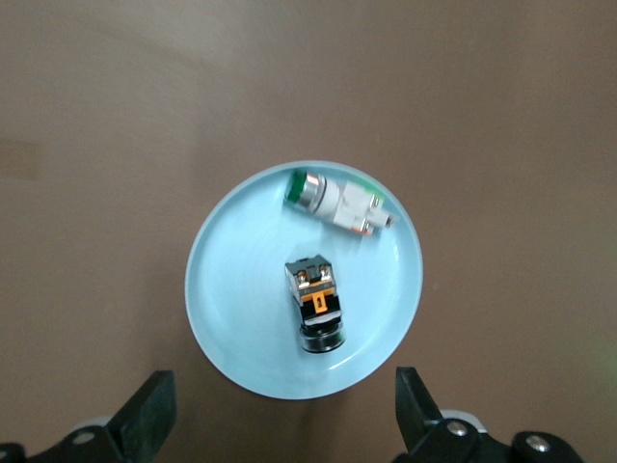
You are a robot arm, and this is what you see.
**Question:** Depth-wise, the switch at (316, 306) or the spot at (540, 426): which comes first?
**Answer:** The switch at (316, 306).

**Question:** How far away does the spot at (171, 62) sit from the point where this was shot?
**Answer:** 25.1 centimeters.

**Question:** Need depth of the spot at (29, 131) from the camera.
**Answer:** 23.5 centimeters.

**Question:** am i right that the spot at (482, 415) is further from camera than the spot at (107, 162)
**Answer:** Yes.

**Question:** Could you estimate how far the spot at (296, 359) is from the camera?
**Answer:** 30.3 centimeters.

